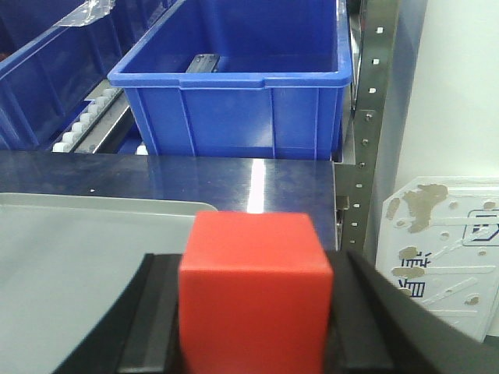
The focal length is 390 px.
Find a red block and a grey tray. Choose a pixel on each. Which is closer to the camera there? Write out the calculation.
Red block: pixel (255, 276), depth ≈ 8.1 cm
Grey tray: pixel (73, 249), depth ≈ 45.0 cm
Comparison: 8.1 < 45.0
Closer to the camera: red block
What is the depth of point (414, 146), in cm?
78.8
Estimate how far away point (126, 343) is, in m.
0.076
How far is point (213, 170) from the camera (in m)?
0.589
